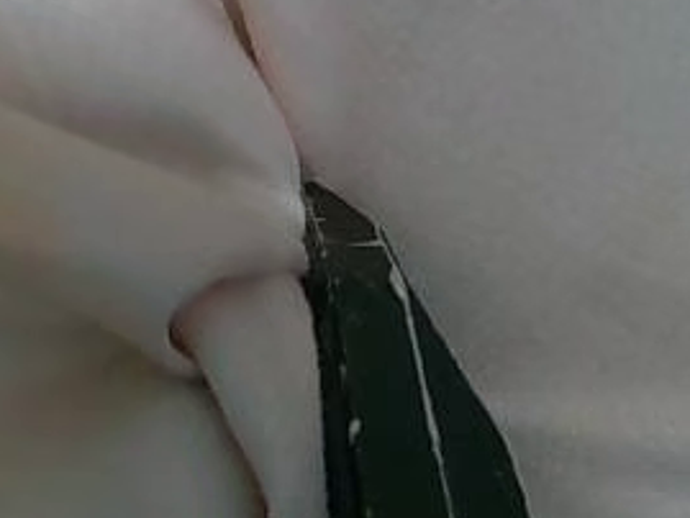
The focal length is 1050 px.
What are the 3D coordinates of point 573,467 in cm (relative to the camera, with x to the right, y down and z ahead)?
(1.9, 1.8, 9.7)

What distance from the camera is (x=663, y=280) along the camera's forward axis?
0.309ft

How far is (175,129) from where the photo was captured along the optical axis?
88 mm

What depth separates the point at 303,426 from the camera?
8.1cm

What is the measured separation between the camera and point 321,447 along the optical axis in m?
0.080

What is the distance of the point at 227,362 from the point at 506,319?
2.8 centimetres

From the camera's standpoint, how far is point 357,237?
9.0 centimetres

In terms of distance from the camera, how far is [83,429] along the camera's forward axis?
0.084m

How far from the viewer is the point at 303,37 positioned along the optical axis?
0.093m

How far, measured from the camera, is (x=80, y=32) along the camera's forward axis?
8.5cm

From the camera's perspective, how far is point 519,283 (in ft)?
0.318

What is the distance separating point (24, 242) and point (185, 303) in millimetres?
15

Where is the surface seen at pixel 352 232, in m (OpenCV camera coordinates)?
(0.000, -0.002, 0.091)

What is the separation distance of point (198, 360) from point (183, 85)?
2.3cm

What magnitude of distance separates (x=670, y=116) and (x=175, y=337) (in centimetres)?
4.5

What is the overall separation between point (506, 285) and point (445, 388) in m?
0.018

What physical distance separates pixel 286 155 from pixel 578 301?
28 millimetres

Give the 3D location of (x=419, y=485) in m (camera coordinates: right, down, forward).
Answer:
(0.005, 0.015, 0.077)
